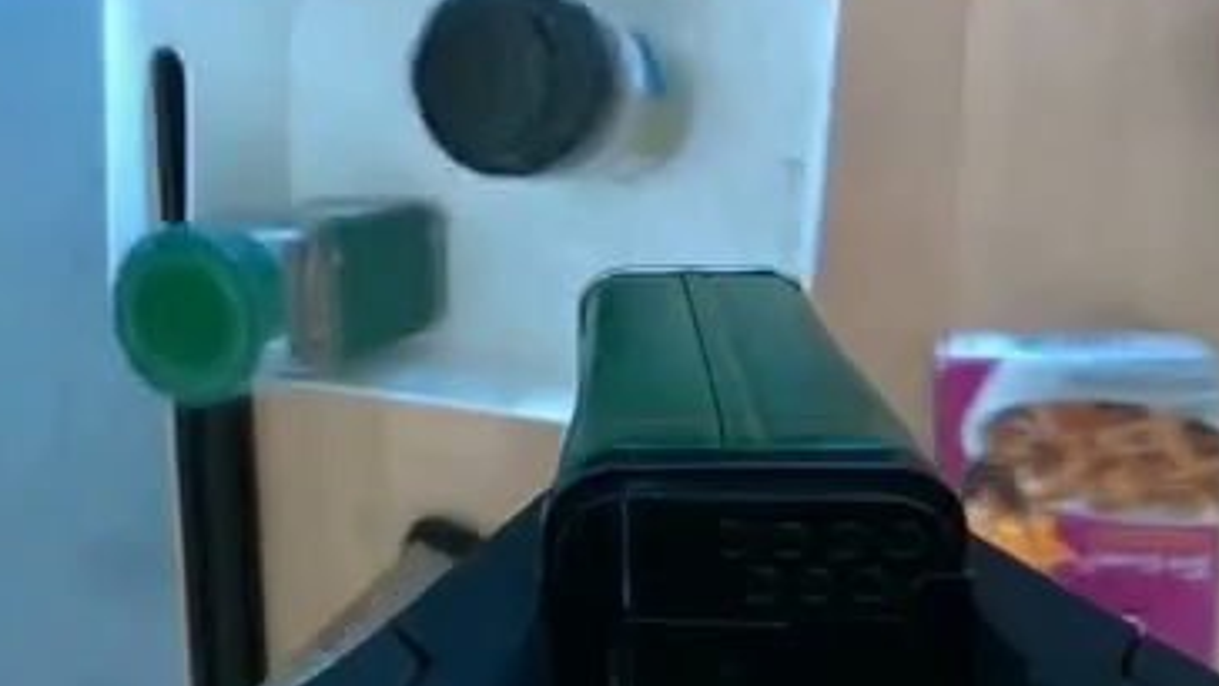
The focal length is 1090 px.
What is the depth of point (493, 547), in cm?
9.0
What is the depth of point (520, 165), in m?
0.24
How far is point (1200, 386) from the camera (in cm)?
27.2
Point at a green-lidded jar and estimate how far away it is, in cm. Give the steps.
Pixel: (252, 302)
Edge pixels: (270, 222), (294, 368)
Size in pixels = √((294 − 270)² + (368 − 222)²) = 148 px
Actual size ≈ 3.8 cm
Depth = focal length × actual size / size in pixels = 1090 × 3.8 / 148 = 28.0 cm
